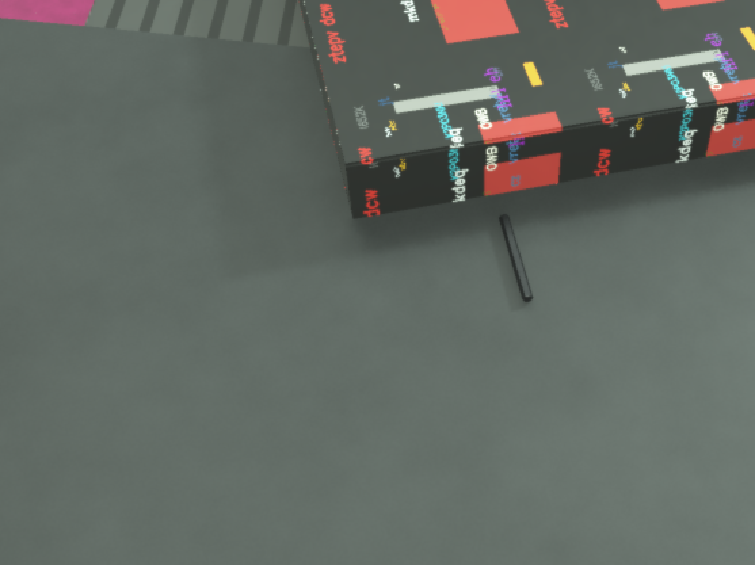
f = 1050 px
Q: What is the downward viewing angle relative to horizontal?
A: about 48 deg
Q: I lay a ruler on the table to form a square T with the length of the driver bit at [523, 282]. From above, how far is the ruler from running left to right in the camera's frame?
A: about 3 deg
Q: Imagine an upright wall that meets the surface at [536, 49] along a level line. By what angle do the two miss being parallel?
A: about 90 deg
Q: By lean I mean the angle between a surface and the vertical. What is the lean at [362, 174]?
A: about 0 deg
